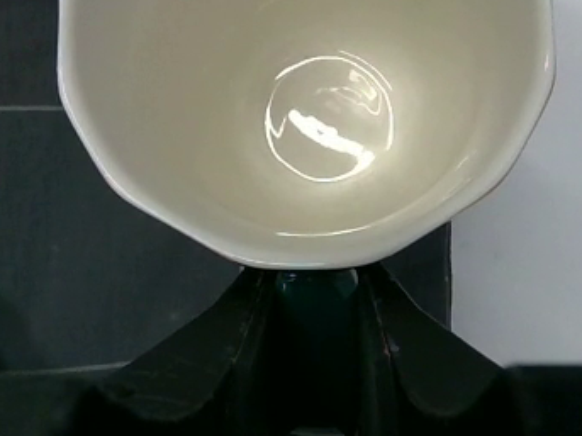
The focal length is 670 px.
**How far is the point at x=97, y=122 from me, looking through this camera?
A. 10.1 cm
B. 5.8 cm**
A

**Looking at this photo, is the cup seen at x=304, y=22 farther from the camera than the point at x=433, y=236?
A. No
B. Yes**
A

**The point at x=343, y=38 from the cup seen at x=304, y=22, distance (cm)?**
0.8 cm

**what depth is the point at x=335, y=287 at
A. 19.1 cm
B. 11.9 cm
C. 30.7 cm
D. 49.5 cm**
B

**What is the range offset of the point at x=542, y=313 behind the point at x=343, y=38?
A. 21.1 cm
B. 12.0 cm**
B

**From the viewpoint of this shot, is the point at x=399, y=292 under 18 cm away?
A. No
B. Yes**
B

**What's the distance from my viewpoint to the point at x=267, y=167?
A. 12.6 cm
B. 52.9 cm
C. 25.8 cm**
A

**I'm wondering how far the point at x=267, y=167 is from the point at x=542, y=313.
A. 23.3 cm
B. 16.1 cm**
B

